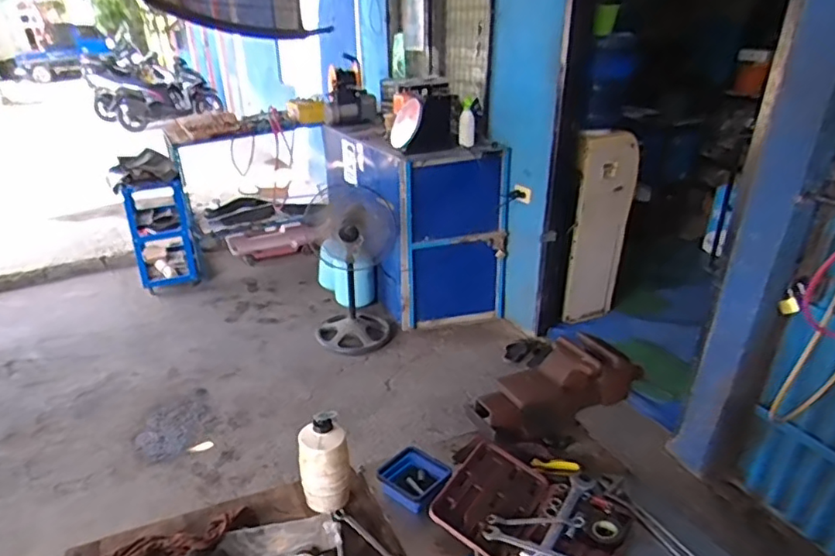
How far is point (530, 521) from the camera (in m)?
1.024
